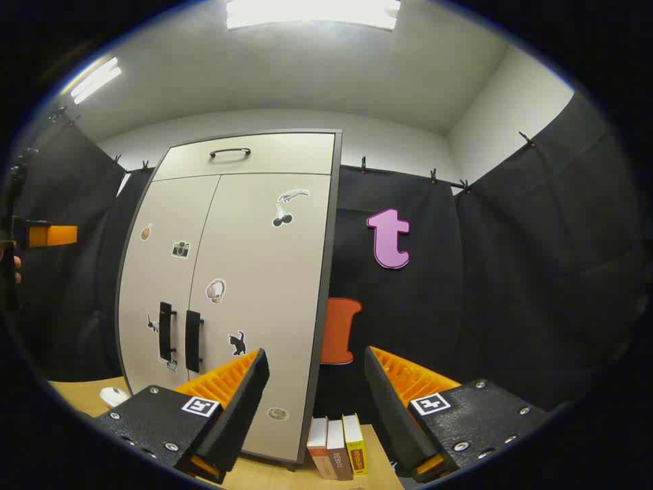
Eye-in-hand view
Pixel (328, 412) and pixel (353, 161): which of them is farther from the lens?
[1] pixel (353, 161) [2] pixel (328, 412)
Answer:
1
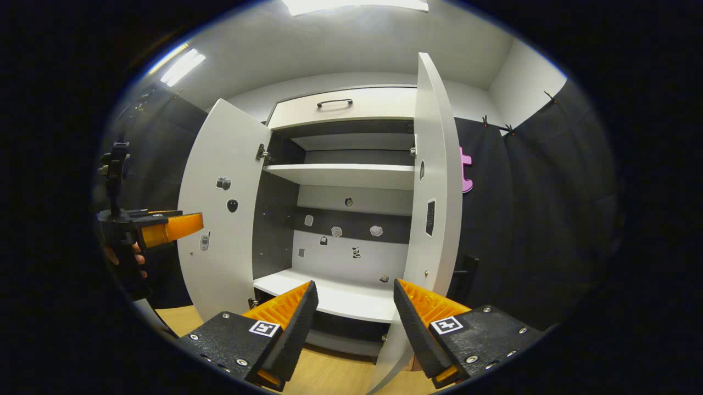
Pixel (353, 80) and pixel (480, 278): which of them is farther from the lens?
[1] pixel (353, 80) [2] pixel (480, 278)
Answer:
1
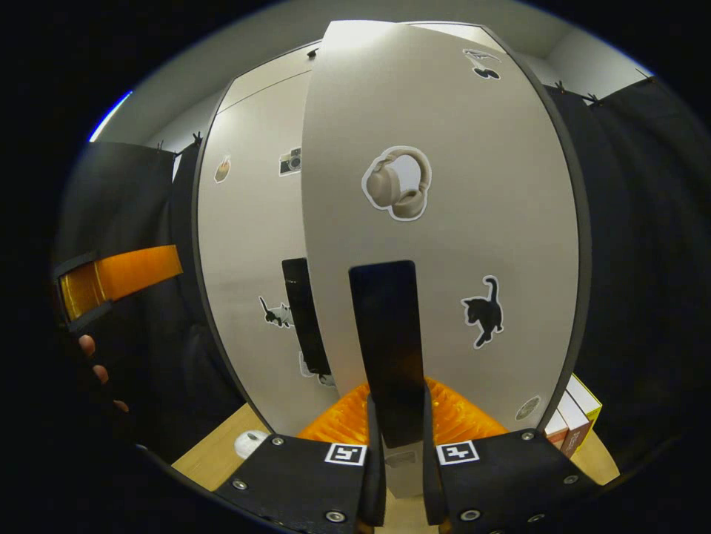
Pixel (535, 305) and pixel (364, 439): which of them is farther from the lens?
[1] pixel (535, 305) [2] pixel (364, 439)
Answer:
1
